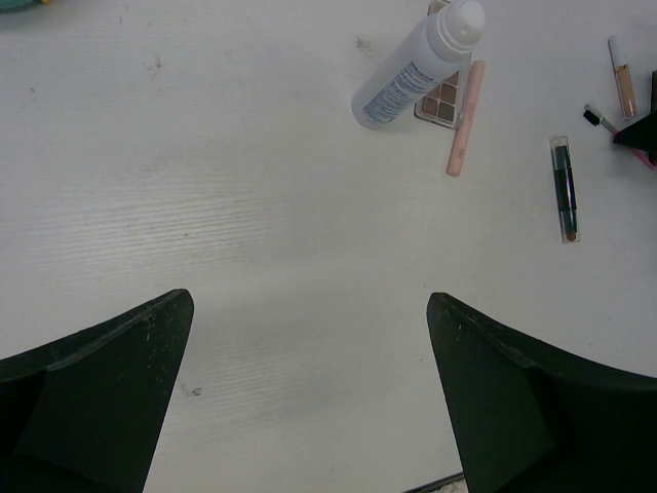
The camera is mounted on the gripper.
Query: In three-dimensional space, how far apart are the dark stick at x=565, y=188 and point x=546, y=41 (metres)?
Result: 0.176 m
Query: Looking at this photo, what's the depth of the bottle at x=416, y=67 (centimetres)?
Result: 28.5 cm
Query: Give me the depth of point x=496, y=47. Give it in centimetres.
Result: 44.3 cm
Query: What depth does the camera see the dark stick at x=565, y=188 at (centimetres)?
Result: 45.1 cm
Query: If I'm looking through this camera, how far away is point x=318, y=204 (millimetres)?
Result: 371 mm
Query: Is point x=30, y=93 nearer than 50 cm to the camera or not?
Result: yes
